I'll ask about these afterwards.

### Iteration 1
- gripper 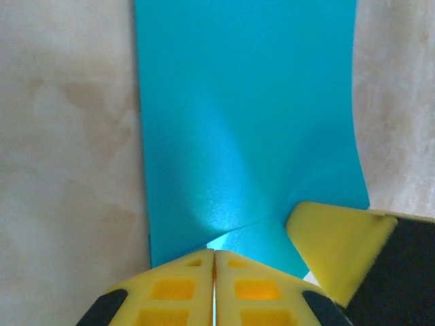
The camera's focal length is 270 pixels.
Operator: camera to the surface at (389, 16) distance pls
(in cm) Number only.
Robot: 17
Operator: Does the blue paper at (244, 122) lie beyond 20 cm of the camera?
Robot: no
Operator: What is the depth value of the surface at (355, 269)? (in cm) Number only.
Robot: 9
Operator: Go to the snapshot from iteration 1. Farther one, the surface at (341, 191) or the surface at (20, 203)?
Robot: surface at (341, 191)
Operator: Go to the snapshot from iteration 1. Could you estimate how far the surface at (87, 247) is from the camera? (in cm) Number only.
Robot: 8

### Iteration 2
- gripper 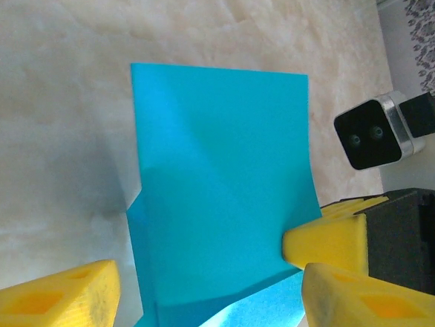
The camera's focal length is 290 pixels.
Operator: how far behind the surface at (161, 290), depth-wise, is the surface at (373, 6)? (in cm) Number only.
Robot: 52
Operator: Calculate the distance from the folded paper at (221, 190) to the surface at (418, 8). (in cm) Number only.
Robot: 79

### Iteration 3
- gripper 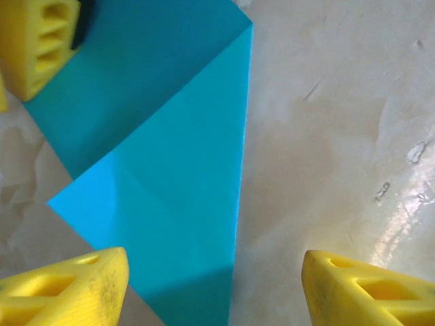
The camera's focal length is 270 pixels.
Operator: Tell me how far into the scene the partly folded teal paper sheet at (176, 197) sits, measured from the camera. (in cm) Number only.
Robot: 10
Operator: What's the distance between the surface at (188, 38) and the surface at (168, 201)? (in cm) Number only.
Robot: 6
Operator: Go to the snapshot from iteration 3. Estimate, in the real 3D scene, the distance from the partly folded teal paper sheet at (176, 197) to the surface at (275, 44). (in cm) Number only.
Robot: 7

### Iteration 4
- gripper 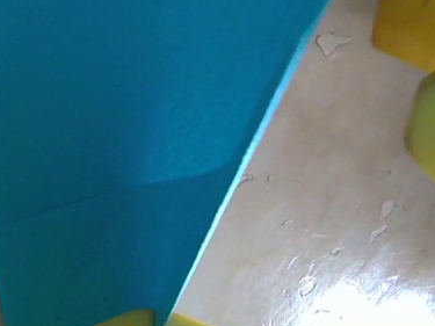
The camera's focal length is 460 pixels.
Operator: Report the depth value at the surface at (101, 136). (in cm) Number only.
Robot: 10
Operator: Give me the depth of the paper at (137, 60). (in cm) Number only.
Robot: 10
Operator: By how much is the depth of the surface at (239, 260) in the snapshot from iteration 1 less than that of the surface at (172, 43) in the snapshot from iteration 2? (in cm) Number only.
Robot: 14

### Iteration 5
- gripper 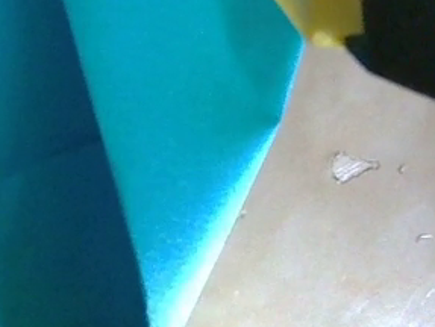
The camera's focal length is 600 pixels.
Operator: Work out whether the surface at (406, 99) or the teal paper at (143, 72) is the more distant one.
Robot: surface at (406, 99)
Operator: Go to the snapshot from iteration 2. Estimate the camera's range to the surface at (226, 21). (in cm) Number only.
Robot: 27
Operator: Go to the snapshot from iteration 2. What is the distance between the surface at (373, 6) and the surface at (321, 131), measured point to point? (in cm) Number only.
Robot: 45
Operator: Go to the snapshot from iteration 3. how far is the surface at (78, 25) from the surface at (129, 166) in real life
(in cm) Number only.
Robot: 6
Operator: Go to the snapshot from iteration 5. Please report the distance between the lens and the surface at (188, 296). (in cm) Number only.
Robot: 9
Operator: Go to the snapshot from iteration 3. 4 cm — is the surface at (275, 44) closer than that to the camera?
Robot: no
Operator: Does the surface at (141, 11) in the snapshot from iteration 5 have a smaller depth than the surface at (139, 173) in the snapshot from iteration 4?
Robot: yes
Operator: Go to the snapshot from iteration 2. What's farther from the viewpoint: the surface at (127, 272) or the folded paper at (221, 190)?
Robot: surface at (127, 272)
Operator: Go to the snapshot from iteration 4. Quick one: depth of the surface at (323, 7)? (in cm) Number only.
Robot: 13
